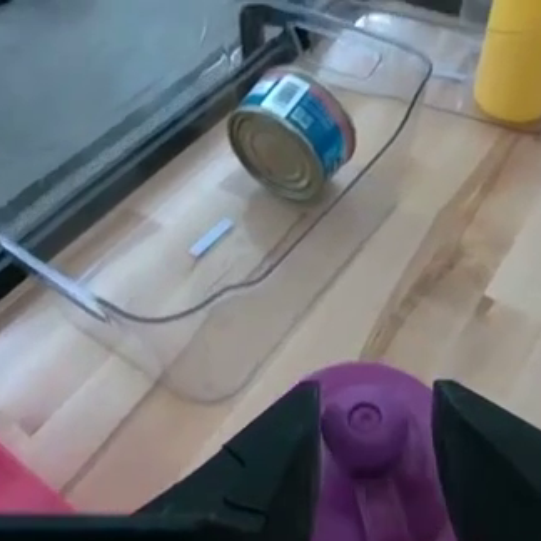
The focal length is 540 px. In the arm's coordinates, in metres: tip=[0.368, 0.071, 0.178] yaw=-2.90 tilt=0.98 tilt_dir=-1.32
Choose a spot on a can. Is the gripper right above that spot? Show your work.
Can: pixel (289, 122)
Spot straight below the gripper: (379, 404)
Offset right in the picture ≈ -0.038 m
Offset up in the picture ≈ 0.248 m
Picture right, in the arm's axes = (cos(yaw), sin(yaw)) = (cos(-2.90), sin(-2.90)) = (-0.971, -0.239)
Picture up, in the arm's axes = (-sin(yaw), cos(yaw)) = (0.239, -0.971)
Move = offset right × picture right + offset up × picture up = -0.038 × (-0.971, -0.239) + 0.248 × (0.239, -0.971) = (0.096, -0.232) m
Goal = tip + move = (0.368, 0.071) + (0.096, -0.232) = (0.464, -0.161) m
Length of the move = √(0.096² + (-0.232)²) = 0.251 m
Lined up (within 0.02 m)? 0.251 ≥ 0.02, so no
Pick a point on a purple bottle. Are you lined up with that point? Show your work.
Purple bottle: pixel (383, 540)
Spot straight below the gripper: (379, 404)
Offset right in the picture ≈ 0.000 m
Offset up in the picture ≈ -0.025 m
Picture right, in the arm's axes = (cos(yaw), sin(yaw)) = (cos(-2.90), sin(-2.90)) = (-0.971, -0.239)
Picture up, in the arm's axes = (-sin(yaw), cos(yaw)) = (0.239, -0.971)
Move = offset right × picture right + offset up × picture up = 0.000 × (-0.971, -0.239) + (-0.025) × (0.239, -0.971) = (-0.006, 0.024) m
Goal = tip + move = (0.368, 0.071) + (-0.006, 0.024) = (0.362, 0.095) m
Length of the move = √((-0.006)² + 0.024²) = 0.025 m
Lined up (within 0.02 m)? 0.025 ≥ 0.02, so no
